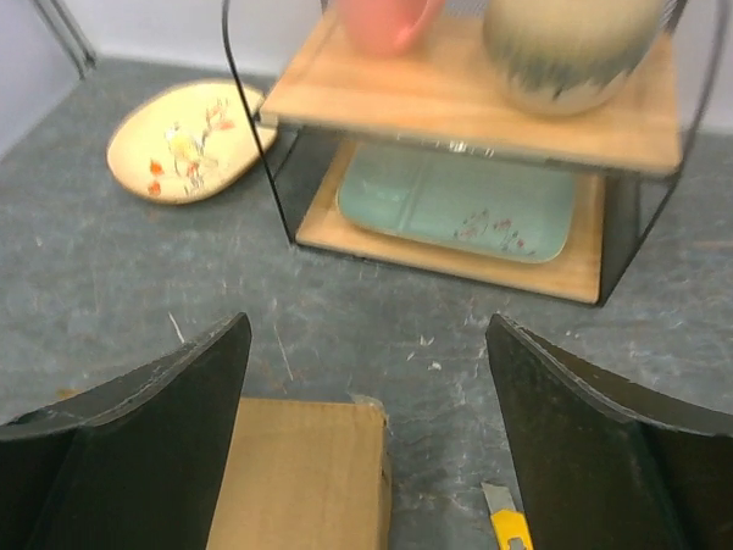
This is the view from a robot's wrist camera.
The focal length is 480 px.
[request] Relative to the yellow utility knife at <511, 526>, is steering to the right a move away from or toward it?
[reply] toward
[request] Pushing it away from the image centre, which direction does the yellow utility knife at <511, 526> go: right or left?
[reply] right
